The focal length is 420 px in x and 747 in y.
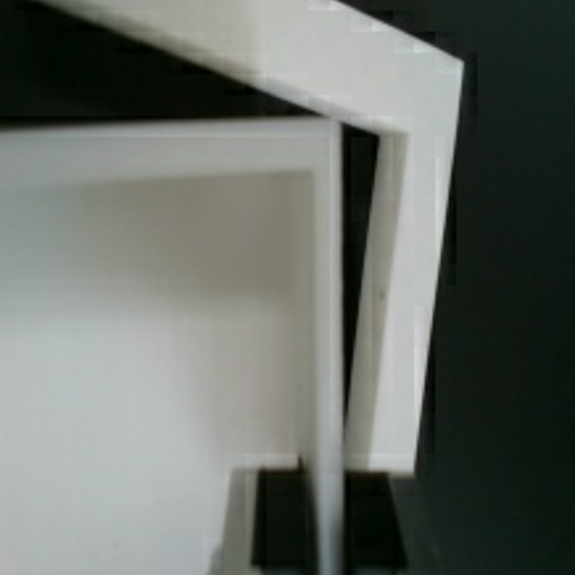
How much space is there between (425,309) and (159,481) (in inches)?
4.29

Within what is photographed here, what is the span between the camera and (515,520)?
0.226m

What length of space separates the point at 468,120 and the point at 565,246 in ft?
0.225

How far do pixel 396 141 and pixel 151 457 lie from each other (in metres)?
0.116

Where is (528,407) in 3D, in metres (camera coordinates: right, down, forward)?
(0.128, 0.036, 0.220)

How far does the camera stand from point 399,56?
0.158m

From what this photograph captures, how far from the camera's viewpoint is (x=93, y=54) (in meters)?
0.168

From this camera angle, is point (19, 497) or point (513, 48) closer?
point (19, 497)

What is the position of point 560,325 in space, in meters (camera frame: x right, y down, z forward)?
(0.144, 0.011, 0.219)

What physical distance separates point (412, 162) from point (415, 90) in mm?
15

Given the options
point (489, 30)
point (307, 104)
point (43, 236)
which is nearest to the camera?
point (43, 236)

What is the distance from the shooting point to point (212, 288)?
0.143 meters

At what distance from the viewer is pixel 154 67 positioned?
172 mm

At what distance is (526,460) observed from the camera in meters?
0.223

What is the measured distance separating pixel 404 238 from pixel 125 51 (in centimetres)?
12.1

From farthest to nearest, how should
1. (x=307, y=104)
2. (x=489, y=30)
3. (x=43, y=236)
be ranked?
(x=489, y=30)
(x=307, y=104)
(x=43, y=236)

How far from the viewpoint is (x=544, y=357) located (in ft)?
0.719

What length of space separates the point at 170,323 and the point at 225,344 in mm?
19

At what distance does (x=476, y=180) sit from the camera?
0.665 feet

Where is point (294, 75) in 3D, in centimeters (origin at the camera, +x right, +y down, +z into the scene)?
(0.2, -4.4, 15.2)

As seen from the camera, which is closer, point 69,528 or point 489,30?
point 69,528

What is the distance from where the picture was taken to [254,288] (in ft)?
0.477

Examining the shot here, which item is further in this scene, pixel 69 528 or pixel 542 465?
pixel 542 465
